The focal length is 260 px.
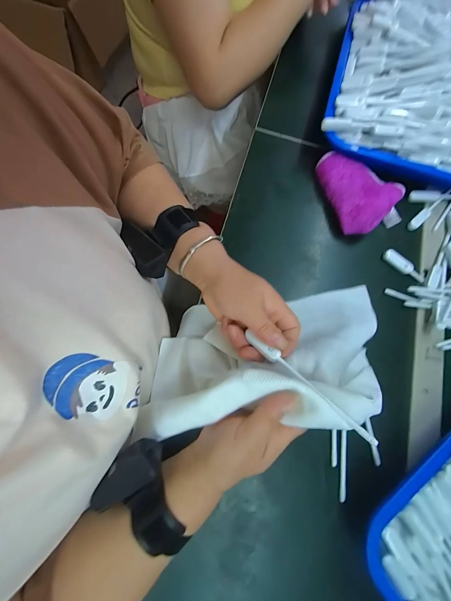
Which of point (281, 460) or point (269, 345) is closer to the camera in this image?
point (269, 345)

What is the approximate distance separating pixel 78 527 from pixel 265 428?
19.4 cm

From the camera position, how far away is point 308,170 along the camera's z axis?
0.410 metres

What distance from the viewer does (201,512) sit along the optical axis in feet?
0.737

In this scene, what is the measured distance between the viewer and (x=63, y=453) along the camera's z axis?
0.590 feet

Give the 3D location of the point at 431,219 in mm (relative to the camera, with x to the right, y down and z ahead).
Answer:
(319, -126, 396)

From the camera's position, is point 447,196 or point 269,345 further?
point 447,196

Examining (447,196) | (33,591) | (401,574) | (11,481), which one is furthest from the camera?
(447,196)

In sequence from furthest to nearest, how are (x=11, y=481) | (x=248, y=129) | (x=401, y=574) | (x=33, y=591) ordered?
(x=248, y=129)
(x=401, y=574)
(x=33, y=591)
(x=11, y=481)

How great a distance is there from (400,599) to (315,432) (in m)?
0.152

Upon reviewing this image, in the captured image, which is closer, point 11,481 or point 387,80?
point 11,481

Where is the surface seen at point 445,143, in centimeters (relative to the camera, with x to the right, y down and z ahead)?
(30.9, -22.0, 35.9)

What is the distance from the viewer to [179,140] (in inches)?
26.30

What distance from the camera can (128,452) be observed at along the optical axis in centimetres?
22.6

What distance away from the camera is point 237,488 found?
292 millimetres

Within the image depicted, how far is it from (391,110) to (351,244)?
7.98 inches

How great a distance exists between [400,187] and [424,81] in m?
0.176

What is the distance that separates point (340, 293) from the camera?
0.352 m

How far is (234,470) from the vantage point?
0.730 ft

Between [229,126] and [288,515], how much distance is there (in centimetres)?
73.2

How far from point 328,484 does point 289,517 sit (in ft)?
0.187

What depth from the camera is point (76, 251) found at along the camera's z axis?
17.8 cm

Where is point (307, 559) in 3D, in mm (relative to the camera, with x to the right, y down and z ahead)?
(90, 282, 278)
